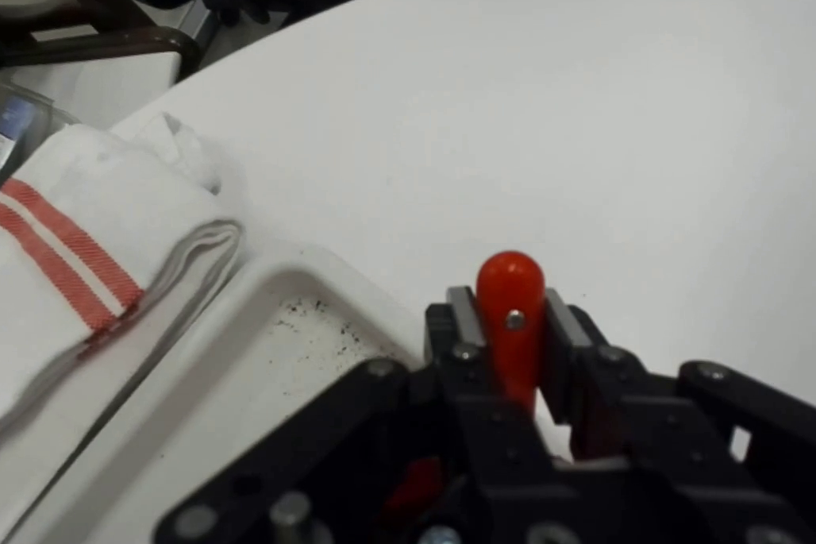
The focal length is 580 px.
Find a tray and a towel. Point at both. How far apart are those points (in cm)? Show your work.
Tray: pixel (299, 320), depth ≈ 26.1 cm
Towel: pixel (45, 275), depth ≈ 24.6 cm
Difference in the image plane ≈ 10.7 cm
Depth difference = 26.1 − 24.6 = 1.5 cm
Straight-line distance = √(difference in the image plane² + depth difference²) = √(10.7² + 1.5²) = 10.8 cm
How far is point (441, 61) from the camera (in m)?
0.305
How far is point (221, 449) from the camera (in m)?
0.247
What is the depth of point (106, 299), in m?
0.231
